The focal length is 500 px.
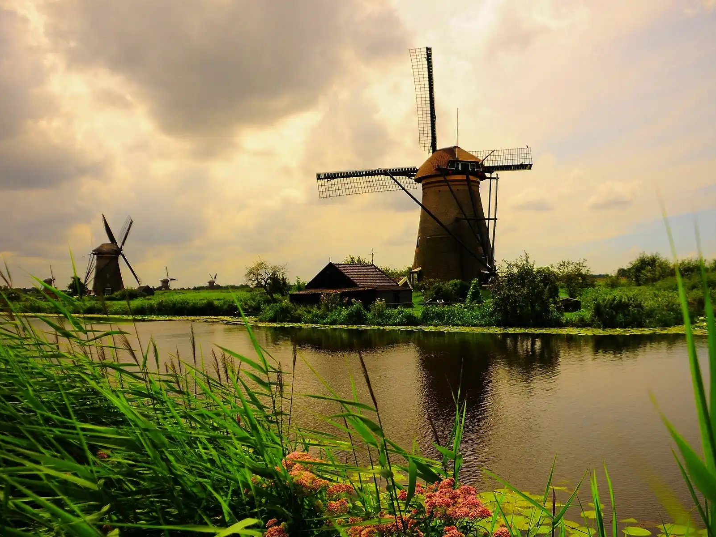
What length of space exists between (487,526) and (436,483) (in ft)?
4.86

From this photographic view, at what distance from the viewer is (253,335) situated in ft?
6.80

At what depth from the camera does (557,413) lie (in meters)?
7.08

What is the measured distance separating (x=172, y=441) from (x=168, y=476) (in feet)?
1.74

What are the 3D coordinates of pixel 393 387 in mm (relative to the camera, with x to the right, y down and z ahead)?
(613, 2073, 8808)

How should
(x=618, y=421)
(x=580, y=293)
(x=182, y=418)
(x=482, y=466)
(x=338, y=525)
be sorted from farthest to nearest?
(x=580, y=293)
(x=618, y=421)
(x=482, y=466)
(x=182, y=418)
(x=338, y=525)

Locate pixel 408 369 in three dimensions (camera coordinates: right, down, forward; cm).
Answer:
(105, 209, 1045)

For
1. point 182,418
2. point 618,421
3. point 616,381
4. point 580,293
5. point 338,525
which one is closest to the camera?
point 338,525

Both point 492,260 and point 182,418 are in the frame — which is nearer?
point 182,418

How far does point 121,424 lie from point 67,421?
1.96ft

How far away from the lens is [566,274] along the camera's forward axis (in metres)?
28.6

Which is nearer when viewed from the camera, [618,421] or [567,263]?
[618,421]

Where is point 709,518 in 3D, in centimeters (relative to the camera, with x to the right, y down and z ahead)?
(75, 53, 109)

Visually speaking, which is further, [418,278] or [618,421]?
[418,278]

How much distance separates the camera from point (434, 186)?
1103 inches

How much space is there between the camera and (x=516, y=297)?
58.5ft

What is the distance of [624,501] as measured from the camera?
4389 mm

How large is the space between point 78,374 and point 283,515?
3.46 feet

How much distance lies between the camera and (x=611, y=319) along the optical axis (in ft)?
54.6

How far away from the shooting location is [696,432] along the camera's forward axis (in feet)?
21.0

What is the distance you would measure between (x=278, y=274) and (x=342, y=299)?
12223 millimetres

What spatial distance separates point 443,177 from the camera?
2717cm

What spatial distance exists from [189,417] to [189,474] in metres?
0.48
